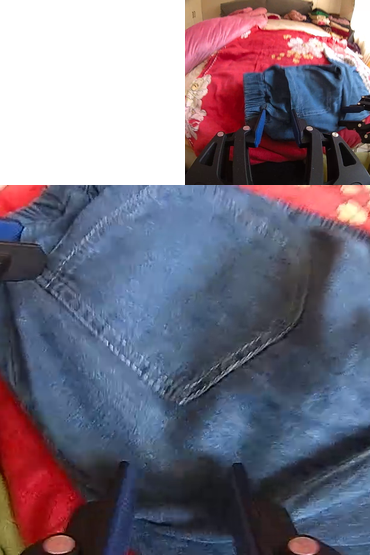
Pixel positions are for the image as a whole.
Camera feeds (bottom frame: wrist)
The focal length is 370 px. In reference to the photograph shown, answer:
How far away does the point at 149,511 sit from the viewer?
0.394 ft

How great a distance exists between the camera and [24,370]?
14.9cm

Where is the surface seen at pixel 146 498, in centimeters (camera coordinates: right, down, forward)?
(-1.3, 4.4, 12.4)

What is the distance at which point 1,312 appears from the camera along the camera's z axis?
16.7 centimetres

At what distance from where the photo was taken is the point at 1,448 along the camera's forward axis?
15.2 centimetres

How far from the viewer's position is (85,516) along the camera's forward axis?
9.2 cm

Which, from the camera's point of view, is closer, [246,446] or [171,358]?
[246,446]

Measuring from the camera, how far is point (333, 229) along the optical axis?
0.178 meters

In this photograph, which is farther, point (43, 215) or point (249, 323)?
point (43, 215)

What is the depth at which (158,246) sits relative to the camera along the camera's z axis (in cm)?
17.5

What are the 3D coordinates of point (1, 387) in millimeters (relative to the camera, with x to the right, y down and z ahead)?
(-86, 7, 160)

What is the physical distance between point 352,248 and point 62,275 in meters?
0.135

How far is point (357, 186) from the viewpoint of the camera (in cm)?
24.4

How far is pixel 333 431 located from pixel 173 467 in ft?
0.183

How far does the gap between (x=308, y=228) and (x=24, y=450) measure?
179 millimetres

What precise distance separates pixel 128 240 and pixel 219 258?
1.77 inches
